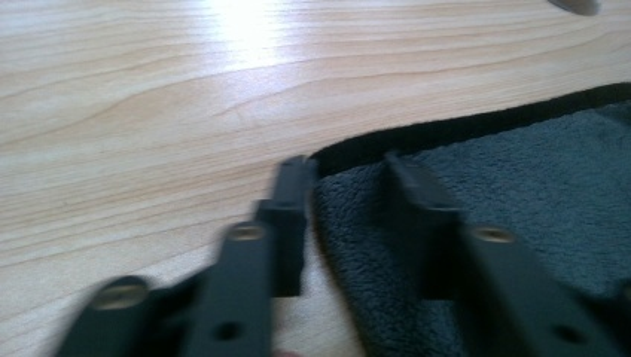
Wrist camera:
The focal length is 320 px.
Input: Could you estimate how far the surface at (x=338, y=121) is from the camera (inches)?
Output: About 5.4 inches.
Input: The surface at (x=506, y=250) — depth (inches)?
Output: About 2.6 inches.
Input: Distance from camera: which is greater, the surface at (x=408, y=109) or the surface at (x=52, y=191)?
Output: The surface at (x=408, y=109).
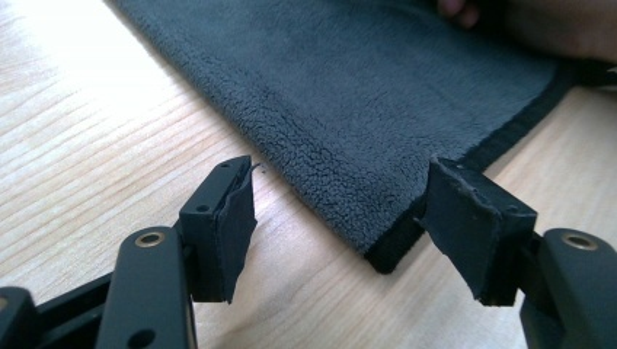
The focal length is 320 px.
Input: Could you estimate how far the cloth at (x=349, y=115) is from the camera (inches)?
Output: About 5.4 inches.
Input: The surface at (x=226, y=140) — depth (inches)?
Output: About 5.3 inches.
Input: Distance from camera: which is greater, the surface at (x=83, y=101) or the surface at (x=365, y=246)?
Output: The surface at (x=83, y=101).
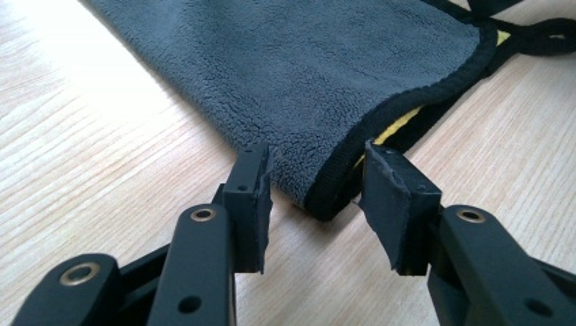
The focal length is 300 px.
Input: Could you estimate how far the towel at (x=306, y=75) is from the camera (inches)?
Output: About 6.3 inches.
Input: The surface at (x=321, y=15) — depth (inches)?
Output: About 7.4 inches.
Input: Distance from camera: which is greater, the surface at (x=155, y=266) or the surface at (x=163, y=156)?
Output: The surface at (x=163, y=156).
